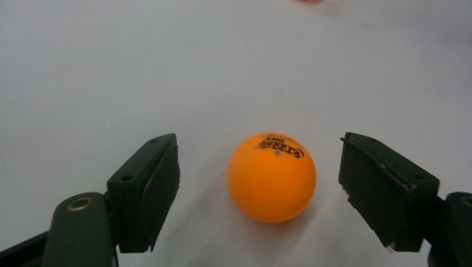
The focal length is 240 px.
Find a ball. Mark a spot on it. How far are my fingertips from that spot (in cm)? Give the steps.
Where the fingertips would meet: at (256, 149), depth ≈ 11.4 cm
Ball: at (273, 177), depth ≈ 9.4 cm
Ahead = object depth − fingertip depth = 9.4 − 11.4 = -2.0 cm
Right of the fingertips ≈ 0.5 cm
Down from the fingertips ≈ 1.0 cm
Distance = √(ahead² + right² + down²) = √((-2.0)² + 0.5² + 1.0²) = 2.3 cm
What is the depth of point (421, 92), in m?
0.191
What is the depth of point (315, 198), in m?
0.129
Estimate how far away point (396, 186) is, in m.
0.066
